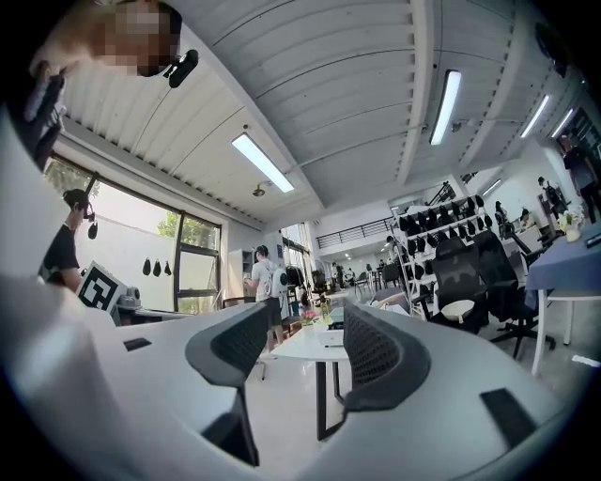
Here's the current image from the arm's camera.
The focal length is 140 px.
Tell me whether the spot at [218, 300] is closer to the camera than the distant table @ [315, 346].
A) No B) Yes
A)
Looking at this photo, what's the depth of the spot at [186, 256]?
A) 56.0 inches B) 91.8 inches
B)
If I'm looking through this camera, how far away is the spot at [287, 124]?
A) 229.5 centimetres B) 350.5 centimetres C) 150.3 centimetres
C)
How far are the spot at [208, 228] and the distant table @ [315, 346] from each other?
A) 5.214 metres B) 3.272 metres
B)
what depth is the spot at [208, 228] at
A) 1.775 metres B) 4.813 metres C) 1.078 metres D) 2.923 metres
D)
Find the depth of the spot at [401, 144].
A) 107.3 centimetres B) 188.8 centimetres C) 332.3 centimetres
B)
